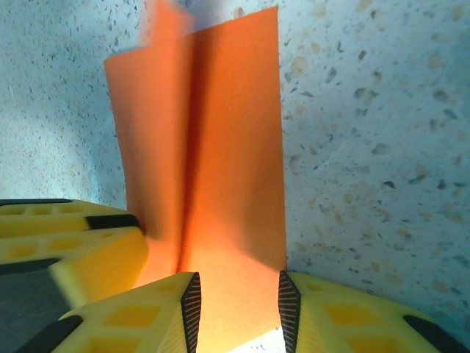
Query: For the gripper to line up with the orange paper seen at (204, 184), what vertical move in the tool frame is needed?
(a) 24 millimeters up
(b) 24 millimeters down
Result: (a) 24 millimeters up
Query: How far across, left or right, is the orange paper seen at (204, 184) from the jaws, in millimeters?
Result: 13 millimeters left
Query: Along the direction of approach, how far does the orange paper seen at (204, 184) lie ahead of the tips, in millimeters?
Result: 26 millimeters
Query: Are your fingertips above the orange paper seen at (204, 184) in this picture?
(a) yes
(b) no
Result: (b) no
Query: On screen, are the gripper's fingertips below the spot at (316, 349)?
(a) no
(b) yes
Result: (a) no
